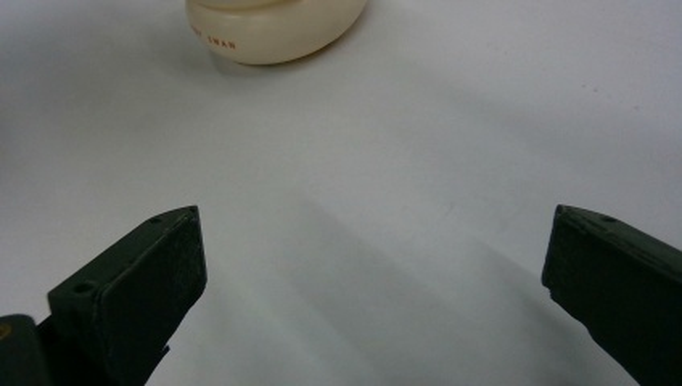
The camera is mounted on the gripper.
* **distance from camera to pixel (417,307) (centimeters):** 11.3
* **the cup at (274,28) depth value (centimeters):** 16.2
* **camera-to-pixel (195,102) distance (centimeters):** 18.6
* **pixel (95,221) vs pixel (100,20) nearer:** pixel (95,221)
